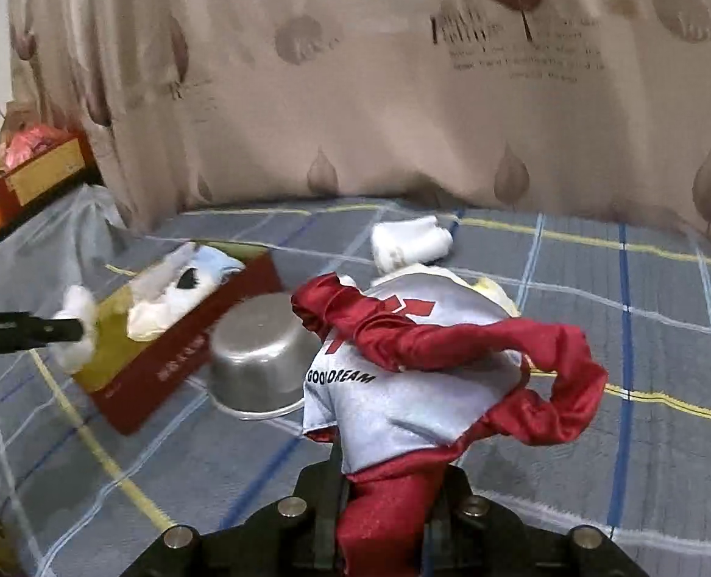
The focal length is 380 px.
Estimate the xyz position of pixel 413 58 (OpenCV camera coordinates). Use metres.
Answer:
(0.067, -0.295, 0.409)

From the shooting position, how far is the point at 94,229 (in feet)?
2.989

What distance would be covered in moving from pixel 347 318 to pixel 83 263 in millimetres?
1111

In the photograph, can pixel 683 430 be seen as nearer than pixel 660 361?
Yes

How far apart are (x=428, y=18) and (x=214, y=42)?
33.0 centimetres

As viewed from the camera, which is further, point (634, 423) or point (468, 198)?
point (468, 198)

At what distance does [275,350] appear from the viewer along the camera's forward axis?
263 mm

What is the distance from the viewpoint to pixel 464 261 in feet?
1.263

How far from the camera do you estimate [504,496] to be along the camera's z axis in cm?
17.2

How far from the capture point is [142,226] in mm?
777

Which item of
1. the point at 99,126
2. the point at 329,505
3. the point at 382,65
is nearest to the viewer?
the point at 329,505

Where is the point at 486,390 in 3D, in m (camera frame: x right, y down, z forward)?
(0.032, 0.024, 0.085)

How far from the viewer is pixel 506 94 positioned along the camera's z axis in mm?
361

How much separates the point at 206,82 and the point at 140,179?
325mm

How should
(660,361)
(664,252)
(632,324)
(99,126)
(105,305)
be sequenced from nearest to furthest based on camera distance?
(660,361) → (632,324) → (664,252) → (105,305) → (99,126)

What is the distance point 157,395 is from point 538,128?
1.569 feet

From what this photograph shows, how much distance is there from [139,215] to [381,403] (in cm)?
86.9

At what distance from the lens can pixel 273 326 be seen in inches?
11.01

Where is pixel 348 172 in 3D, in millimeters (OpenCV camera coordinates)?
(-13, -174, 543)

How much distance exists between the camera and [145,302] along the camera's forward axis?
1.250 feet

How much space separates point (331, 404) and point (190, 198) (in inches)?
31.56

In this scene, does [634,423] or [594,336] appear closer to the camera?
[634,423]

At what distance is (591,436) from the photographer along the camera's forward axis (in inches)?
7.47
